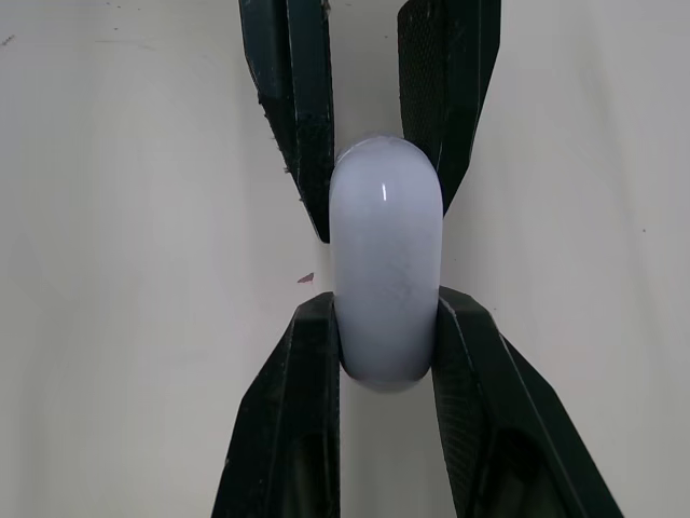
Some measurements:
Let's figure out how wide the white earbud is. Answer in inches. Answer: roughly 0.8 in
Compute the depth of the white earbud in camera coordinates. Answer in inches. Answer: roughly 2.9 in
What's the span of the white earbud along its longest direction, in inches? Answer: roughly 1.9 in
